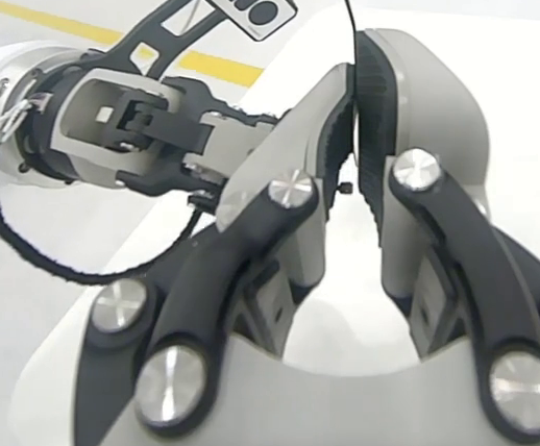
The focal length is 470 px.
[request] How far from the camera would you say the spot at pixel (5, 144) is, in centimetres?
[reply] 26.0 centimetres
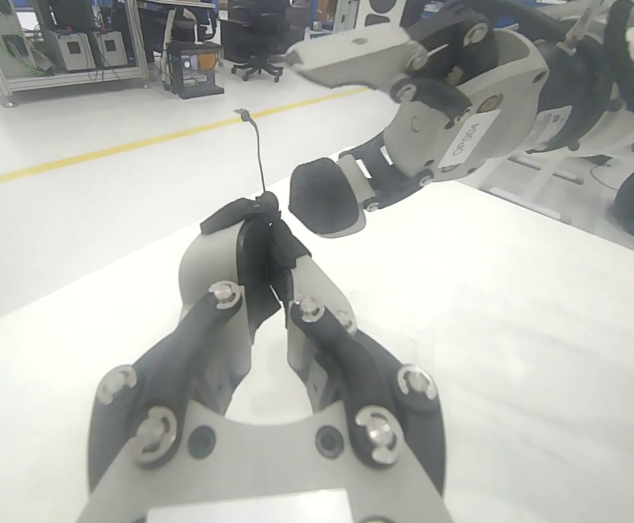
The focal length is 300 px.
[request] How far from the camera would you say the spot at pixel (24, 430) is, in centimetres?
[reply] 24.0 centimetres
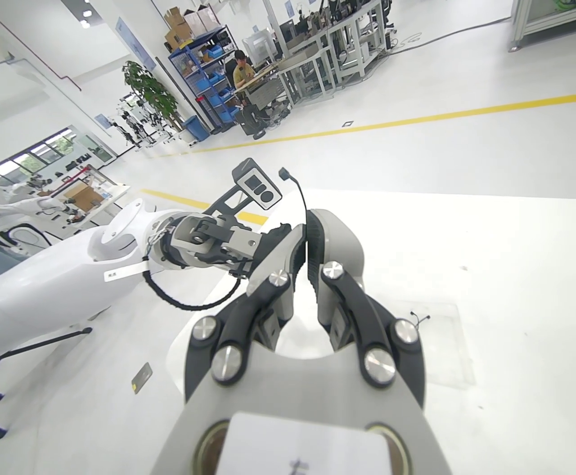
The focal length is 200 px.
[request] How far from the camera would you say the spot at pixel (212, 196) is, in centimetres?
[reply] 262.5 centimetres
